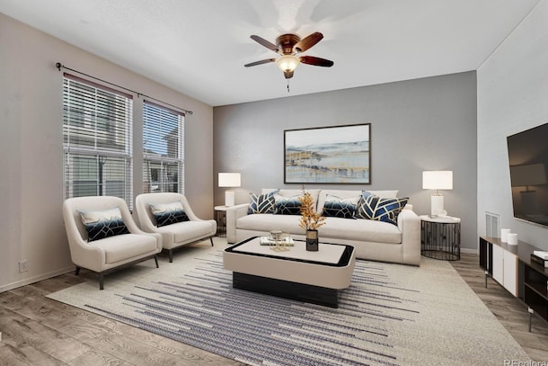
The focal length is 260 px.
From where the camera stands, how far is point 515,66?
108 inches

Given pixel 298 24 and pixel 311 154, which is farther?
pixel 311 154

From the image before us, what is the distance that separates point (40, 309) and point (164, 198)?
6.78 feet

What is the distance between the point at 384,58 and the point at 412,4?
1084 millimetres

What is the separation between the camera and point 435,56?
3.36 m

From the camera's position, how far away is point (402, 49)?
124 inches

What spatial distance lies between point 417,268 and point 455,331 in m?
1.40

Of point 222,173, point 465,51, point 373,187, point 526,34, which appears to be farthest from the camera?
point 222,173

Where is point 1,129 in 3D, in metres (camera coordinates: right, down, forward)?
(-2.70, -0.53, 2.54)

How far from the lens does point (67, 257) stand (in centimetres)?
313

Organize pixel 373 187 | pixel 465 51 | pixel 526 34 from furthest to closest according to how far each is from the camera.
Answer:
pixel 373 187 > pixel 465 51 > pixel 526 34

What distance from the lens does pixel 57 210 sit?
3.03m

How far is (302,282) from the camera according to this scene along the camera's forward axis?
2.33 metres

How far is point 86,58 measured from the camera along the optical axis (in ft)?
10.8

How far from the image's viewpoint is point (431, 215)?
380 centimetres

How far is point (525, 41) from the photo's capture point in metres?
2.56

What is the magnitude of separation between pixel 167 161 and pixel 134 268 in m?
1.99

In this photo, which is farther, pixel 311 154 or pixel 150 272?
pixel 311 154

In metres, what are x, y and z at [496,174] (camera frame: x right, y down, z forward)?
(2.79, -0.10, 3.23)

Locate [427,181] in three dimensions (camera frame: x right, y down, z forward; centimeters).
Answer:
(224, -3, 375)

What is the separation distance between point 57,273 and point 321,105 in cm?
462

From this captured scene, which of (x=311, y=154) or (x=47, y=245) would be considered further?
(x=311, y=154)

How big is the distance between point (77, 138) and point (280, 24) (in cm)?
284
